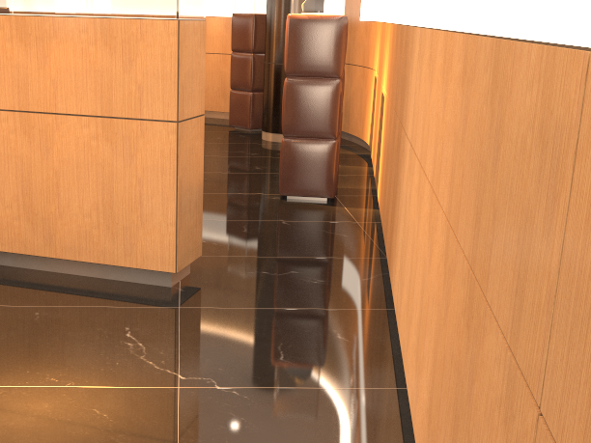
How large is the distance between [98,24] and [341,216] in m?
2.80

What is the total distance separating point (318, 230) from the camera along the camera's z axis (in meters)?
6.24

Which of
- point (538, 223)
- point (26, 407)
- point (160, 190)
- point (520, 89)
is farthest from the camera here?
point (160, 190)

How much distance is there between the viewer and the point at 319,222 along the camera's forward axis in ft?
21.2

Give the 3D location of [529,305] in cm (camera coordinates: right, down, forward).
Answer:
(37, 13, 139)

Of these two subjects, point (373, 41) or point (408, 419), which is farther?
point (373, 41)

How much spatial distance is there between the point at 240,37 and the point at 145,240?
6.98 metres

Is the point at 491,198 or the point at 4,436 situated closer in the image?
the point at 491,198

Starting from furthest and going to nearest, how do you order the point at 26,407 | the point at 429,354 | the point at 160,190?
the point at 160,190 → the point at 26,407 → the point at 429,354

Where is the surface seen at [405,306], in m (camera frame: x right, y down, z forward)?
(0.46, 0.36, 3.69)

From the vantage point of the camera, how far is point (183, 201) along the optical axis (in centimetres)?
467

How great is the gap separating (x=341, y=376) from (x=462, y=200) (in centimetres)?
163

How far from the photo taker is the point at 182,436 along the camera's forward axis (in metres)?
3.06

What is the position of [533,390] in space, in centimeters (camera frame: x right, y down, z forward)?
(36, 26, 132)

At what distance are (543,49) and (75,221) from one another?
3715mm

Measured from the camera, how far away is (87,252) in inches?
188

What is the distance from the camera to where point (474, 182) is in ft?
6.69

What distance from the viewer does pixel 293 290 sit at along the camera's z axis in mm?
4808

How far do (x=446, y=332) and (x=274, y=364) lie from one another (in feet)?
5.09

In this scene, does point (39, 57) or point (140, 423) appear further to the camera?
point (39, 57)

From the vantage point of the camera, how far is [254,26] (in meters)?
11.0

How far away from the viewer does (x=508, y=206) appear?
5.32 ft

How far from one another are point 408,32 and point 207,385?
7.47 feet
